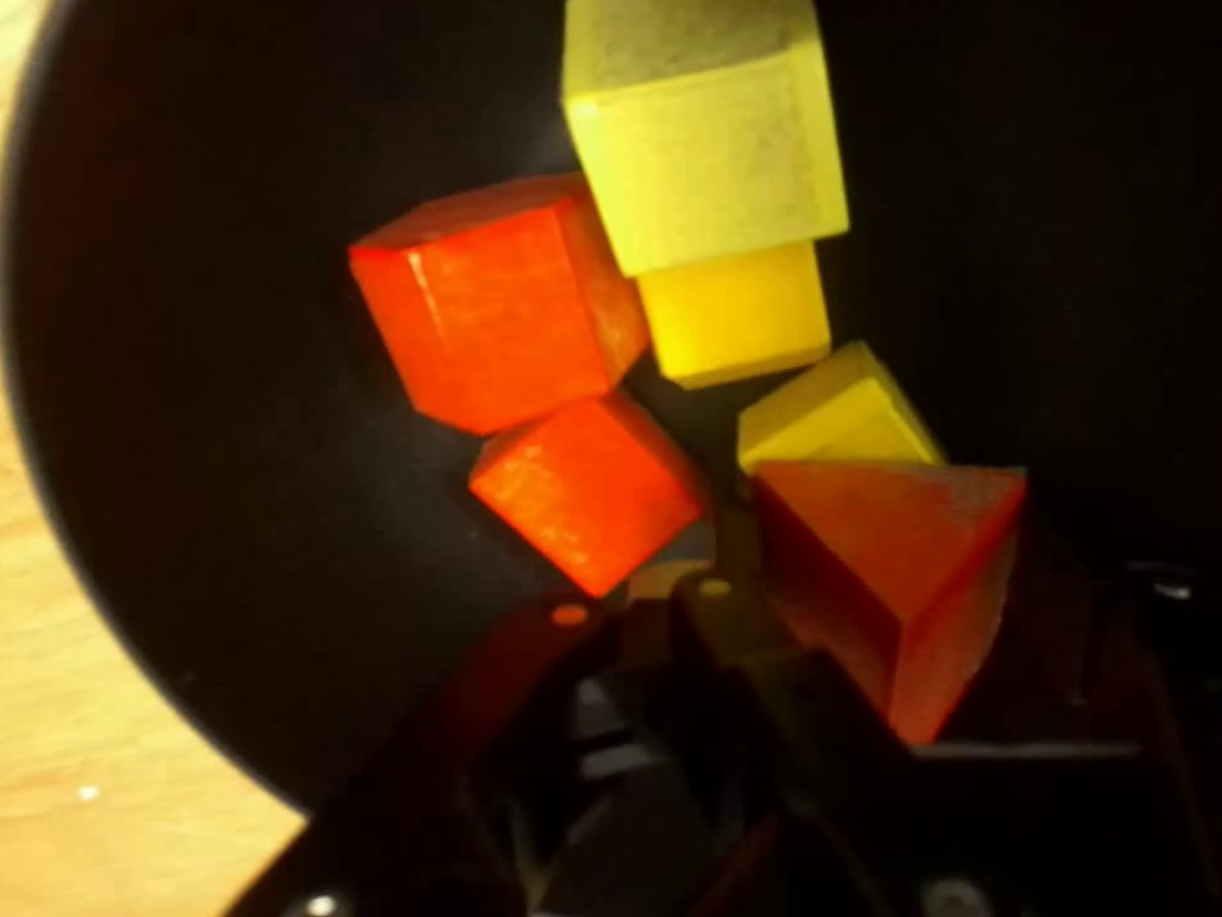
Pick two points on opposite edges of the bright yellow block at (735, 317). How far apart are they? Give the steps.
True size ~ 2.7 cm
Opposite edges: (651, 335), (823, 300)
Apparent size = sqrt((823 - 651)**2 + (335 - 300)**2) = 176 px
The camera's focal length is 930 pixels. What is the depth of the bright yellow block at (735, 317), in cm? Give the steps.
Depth = focal length * true size / apparent size = 930 * 2.7 / 176 = 14.3 cm
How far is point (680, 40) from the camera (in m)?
0.121
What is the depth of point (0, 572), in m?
0.220
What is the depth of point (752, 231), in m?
0.129
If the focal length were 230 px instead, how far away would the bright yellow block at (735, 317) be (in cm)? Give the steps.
Depth = focal length * true size / apparent size = 230 * 2.7 / 176 = 3.5 cm
